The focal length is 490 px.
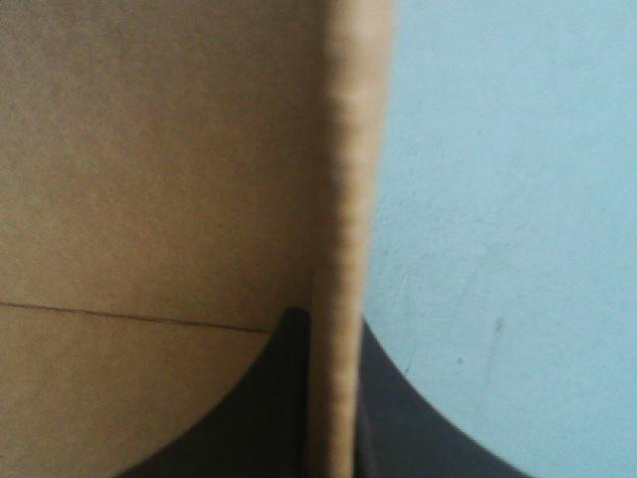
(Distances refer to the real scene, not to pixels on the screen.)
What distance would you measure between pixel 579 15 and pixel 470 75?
0.082 metres

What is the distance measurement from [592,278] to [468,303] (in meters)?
0.079

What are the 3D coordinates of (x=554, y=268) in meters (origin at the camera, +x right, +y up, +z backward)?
(0.151, -0.033, -0.314)

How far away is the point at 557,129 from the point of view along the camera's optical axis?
316 mm

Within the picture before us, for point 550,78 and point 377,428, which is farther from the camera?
point 550,78

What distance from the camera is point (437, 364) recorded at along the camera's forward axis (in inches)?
12.40

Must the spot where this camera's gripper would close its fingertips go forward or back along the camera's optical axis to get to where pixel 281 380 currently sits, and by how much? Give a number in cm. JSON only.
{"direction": "back", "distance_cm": 3.7}

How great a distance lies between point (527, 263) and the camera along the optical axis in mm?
315

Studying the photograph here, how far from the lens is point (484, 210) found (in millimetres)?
316

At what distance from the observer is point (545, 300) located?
31.4 centimetres

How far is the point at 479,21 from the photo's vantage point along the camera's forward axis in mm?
322

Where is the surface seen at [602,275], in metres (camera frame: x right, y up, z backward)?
(0.180, -0.038, -0.313)

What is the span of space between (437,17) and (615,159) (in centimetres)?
14.6

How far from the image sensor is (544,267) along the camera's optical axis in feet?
1.032

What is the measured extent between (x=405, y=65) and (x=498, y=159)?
0.280ft

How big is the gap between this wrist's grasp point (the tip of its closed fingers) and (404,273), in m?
0.204

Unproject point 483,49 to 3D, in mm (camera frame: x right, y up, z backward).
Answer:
(107, 107, -320)

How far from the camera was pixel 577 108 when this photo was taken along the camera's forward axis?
317mm

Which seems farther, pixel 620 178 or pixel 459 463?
pixel 620 178

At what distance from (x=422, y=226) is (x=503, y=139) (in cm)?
7.5

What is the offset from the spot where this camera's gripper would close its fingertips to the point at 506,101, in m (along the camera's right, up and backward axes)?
(0.120, 0.106, -0.195)

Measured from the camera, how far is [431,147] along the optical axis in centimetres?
31.8

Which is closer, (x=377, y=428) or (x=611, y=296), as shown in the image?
(x=377, y=428)

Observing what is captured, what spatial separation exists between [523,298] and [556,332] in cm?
2.9
